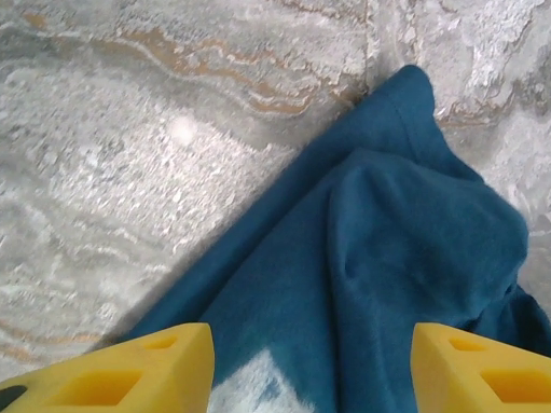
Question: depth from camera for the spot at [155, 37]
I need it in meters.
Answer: 0.16 m

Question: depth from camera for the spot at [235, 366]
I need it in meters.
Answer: 0.16 m

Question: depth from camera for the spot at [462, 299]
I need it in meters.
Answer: 0.18 m

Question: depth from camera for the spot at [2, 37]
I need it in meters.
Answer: 0.14 m

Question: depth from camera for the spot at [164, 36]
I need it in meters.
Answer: 0.17 m

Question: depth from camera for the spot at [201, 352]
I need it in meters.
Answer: 0.09 m

